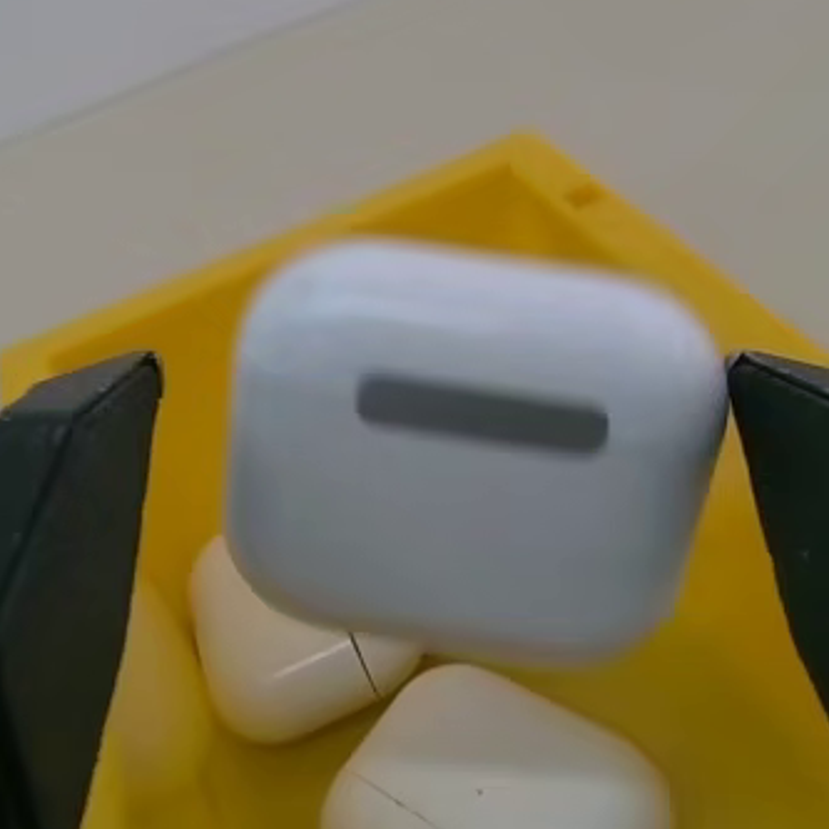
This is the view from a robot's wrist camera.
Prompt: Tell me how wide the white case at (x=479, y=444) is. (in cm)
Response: Probably around 4.6 centimeters.

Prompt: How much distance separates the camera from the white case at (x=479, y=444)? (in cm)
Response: It's 9.2 centimeters away.

